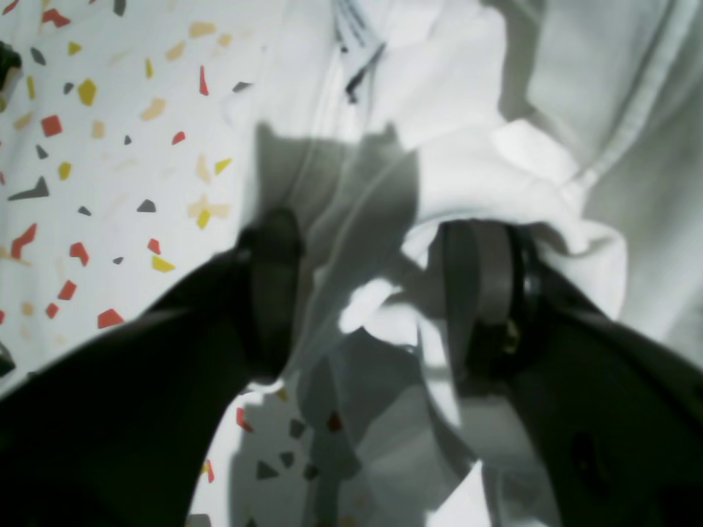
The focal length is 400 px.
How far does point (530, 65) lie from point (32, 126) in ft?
0.781

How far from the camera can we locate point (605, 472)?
61 millimetres

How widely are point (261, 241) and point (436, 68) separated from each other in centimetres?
8.8

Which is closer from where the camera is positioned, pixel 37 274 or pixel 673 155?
pixel 673 155

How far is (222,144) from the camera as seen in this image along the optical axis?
0.592 ft

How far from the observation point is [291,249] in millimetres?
113

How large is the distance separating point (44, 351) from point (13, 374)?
0.022 metres

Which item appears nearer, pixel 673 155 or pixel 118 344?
pixel 118 344

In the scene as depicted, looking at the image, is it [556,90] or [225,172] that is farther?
[225,172]

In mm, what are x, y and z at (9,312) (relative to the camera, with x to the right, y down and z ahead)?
(-173, 25, 215)

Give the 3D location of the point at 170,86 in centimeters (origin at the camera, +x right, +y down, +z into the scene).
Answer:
(-8.2, -8.1, 19.0)

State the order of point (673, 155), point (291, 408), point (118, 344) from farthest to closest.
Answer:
1. point (291, 408)
2. point (673, 155)
3. point (118, 344)

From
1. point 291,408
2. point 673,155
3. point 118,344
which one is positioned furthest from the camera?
point 291,408

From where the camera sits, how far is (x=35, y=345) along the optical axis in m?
0.209

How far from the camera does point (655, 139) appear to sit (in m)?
0.124

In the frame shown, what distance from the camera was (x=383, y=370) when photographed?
15.1cm

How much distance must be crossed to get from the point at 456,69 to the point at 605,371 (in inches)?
4.36

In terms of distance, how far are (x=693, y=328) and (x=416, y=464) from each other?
107 mm

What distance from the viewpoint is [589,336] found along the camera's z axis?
65 millimetres

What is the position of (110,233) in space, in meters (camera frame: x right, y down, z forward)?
(-0.113, -0.014, 0.197)

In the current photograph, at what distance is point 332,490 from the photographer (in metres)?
0.162

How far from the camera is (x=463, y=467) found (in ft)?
0.473

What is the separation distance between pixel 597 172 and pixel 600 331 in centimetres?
8.5
